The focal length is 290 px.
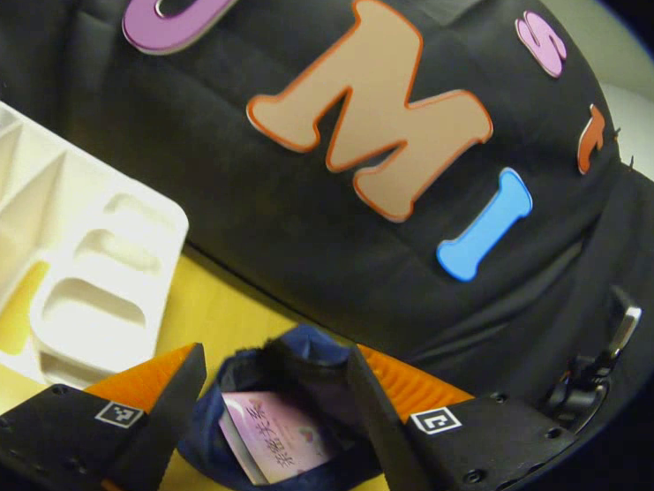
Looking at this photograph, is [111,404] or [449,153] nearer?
[111,404]

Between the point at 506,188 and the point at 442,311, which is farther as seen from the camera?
the point at 442,311

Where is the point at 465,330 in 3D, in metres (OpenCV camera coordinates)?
(0.415, 0.286, 0.731)

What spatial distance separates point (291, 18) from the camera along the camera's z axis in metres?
0.267

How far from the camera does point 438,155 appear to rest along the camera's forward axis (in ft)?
1.430

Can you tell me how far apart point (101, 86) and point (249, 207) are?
1.171 feet

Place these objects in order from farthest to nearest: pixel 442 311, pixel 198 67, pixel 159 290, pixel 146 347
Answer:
pixel 442 311, pixel 198 67, pixel 159 290, pixel 146 347

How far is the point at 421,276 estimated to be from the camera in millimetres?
615

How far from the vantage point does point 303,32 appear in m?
0.284

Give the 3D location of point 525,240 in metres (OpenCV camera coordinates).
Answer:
(0.528, -0.002, 0.612)

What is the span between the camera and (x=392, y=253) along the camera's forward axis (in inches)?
22.13

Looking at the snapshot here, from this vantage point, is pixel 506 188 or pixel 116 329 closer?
pixel 116 329

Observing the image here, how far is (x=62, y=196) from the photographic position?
0.740ft

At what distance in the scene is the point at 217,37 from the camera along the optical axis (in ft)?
0.869

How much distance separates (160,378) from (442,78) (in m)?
0.514

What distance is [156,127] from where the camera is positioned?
1.102ft

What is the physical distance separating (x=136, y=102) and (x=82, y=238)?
275mm

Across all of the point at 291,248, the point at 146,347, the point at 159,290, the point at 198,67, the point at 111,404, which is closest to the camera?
the point at 111,404

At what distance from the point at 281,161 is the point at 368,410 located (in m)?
0.387

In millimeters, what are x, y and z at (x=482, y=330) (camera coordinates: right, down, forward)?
(466, 287, 713)

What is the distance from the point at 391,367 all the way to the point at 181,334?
35.6cm

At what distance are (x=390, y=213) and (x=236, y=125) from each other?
1.017 feet

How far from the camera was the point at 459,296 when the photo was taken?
675 millimetres
